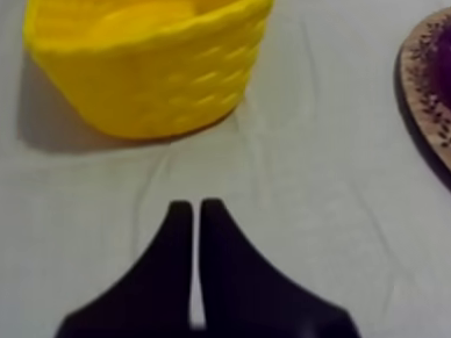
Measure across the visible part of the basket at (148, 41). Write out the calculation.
Real size ~ 17.5 cm
Opposite edges: (23, 26), (265, 26)
Size in the image = 265 - 23 = 242 px
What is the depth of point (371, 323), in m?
0.243
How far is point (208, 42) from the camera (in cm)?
28.5
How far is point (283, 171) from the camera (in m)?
0.336
